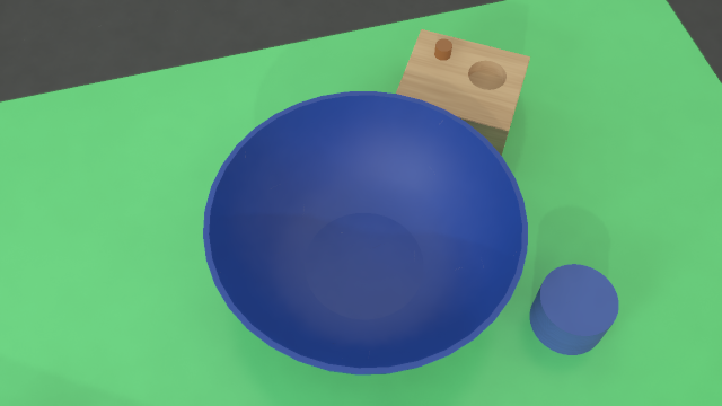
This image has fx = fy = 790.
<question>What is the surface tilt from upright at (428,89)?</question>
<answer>90 degrees</answer>
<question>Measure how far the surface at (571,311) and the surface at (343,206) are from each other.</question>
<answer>14.2 cm</answer>
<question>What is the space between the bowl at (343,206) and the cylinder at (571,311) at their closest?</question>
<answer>2.3 cm</answer>
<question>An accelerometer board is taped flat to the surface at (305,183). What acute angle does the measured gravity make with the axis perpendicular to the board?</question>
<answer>47 degrees</answer>
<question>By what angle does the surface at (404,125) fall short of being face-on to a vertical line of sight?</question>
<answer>64 degrees</answer>
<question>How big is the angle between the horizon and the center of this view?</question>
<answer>59 degrees</answer>
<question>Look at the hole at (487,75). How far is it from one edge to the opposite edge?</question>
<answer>2.3 cm</answer>
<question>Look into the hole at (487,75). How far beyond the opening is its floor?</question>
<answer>0.9 cm</answer>
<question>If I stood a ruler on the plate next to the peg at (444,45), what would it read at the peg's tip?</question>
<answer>0.8 cm</answer>
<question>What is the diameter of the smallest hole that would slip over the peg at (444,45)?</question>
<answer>1.0 cm</answer>
